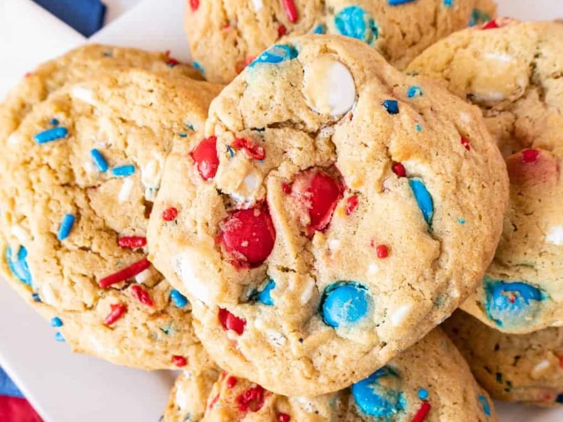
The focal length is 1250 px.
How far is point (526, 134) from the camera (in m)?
0.311
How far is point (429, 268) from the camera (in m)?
0.282
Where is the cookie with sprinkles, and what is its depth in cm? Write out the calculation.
Location: (327, 215)
Endpoints: (205, 343), (443, 86)
Apparent span = sqrt((443 - 205)^2 + (343 - 86)^2) = 350 px
Physical span ≈ 8.0 cm
Depth = focal length * physical span / apparent span = 1250 * 8.0 / 350 = 28.6 cm
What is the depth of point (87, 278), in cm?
32.9
